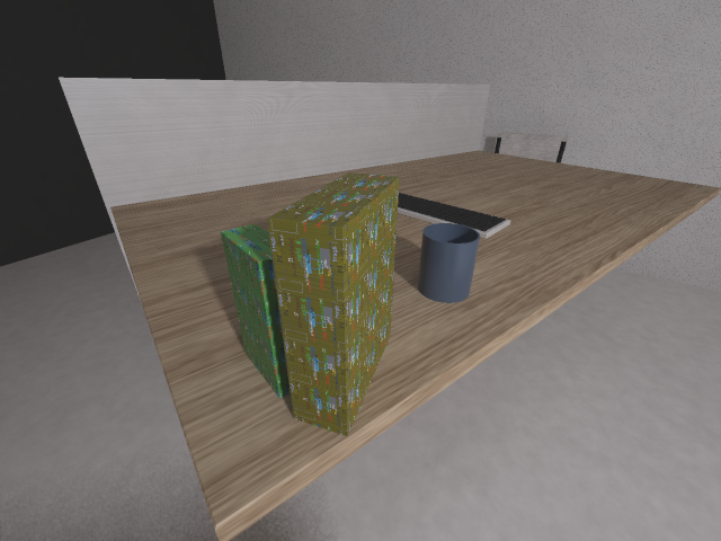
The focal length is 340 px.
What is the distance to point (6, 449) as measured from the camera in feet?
3.820

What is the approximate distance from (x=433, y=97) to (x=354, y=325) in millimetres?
1544

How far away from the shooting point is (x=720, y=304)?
6.430 feet

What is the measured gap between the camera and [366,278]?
0.305 metres

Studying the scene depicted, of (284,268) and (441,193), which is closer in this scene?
(284,268)

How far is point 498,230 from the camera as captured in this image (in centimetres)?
80.4

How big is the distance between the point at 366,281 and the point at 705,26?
2558mm

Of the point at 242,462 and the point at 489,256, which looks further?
the point at 489,256

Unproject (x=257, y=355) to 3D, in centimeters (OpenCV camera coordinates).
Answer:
(-11.9, 9.8, 38.9)

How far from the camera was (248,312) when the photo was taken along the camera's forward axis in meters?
0.364

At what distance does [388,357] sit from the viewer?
0.429 metres

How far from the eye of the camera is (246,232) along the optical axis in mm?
350

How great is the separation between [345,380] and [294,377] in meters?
0.054

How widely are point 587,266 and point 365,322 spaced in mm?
546

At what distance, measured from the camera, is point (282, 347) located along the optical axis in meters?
0.345

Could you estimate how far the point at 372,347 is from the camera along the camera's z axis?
0.371 meters

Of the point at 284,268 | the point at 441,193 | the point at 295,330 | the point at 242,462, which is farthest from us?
the point at 441,193

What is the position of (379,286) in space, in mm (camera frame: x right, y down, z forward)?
(20, 17, 355)

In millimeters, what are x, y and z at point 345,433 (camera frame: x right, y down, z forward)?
(-15, 159, 329)

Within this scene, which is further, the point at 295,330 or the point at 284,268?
the point at 295,330

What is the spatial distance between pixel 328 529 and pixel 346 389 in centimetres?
91.1

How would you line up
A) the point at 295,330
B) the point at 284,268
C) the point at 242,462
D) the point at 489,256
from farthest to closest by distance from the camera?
the point at 489,256
the point at 242,462
the point at 295,330
the point at 284,268

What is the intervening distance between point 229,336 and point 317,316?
24.8 centimetres
